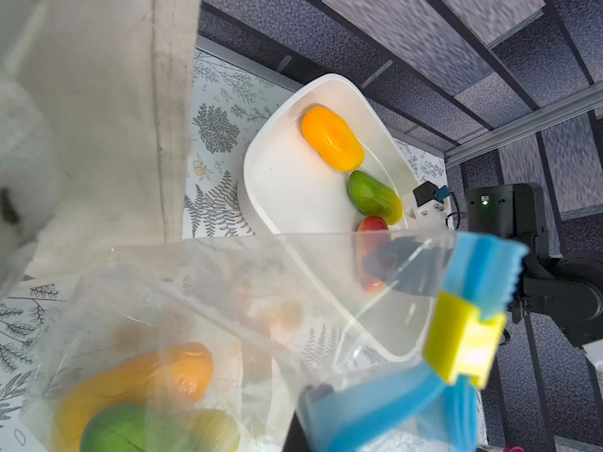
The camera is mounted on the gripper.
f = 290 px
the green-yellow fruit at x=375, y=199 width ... 0.058 meters
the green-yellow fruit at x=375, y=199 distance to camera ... 0.481 meters
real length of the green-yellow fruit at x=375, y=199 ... 0.111 meters
